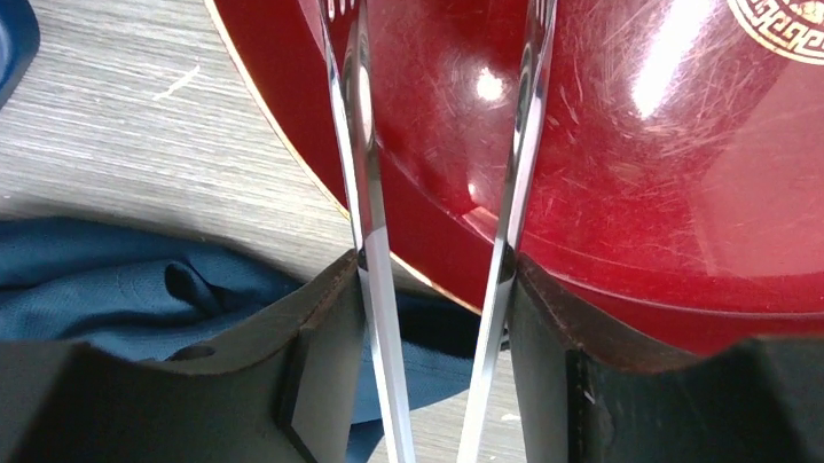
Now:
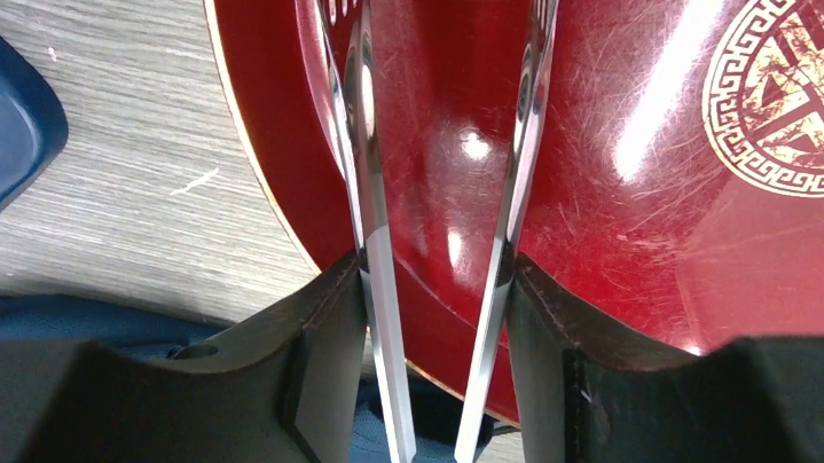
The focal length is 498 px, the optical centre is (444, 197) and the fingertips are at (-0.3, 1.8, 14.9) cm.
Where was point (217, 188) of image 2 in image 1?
[200, 89]
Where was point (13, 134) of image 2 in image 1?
out of view
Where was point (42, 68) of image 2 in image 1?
out of view
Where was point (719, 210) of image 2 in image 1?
[736, 85]
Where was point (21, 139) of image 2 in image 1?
out of view
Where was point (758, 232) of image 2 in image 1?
[779, 110]
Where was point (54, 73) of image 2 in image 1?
out of view
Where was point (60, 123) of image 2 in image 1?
[28, 21]
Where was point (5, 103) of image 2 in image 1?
out of view
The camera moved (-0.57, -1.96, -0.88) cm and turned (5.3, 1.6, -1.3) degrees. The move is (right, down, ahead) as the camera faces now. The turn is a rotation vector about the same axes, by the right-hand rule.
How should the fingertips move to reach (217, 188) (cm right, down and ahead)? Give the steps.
In image 1: (200, 89)
Lens distortion: small
Without the rotation = (200, 89) rotated by (-5.3, -1.6, 1.3) degrees = (189, 130)
Disparity in y = 130 - 188 = -58 px
Pixels from centre = 130 - 197 = -67 px
Depth = (focal length · move down - pixels from centre · move ahead) / disparity = (498 · (-1.96) - (-67) · (-0.88)) / (-58) = (-976.08 - 58.96) / (-58) = -1035.04 / (-58) = 17.8 cm
Right of the camera = (x - centre x) · depth / focal length = (217 - 444) · 17.8 / 498 = -8.1 cm
Down from the camera = (y - centre y) · depth / focal length = (188 - 197) · 17.8 / 498 = -0.3 cm
From the fingertips = (right, down, depth) - fingertips = (-8.1, -0.3, 17.8) - (-0.3, 1.8, 14.9) = (-7.8, -2.1, 2.9) cm
If I closed now, would that point be between the fingertips? no
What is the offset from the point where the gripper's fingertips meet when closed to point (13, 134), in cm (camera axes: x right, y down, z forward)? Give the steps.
In image 1: out of view, so can't triangulate
Depth by eye ≈ 16.0 cm
Right of the camera ≈ -14.1 cm
Down from the camera ≈ -2.1 cm
From the fingertips = (right, down, depth) - fingertips = (-14.1, -2.1, 16.0) - (-0.3, 1.8, 14.9) = (-13.8, -3.9, 1.1) cm
If I closed now, would that point be between the fingertips? no
